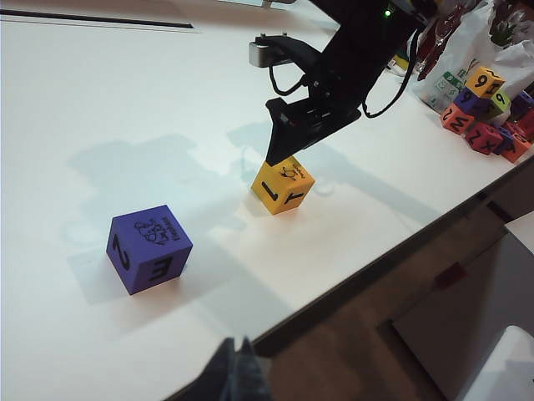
Q: width of the yellow block @ 280,185 in inches?
A: 3 inches
Q: Need depth of the yellow block @ 280,185 from the camera. Give it in inches.
A: 18 inches
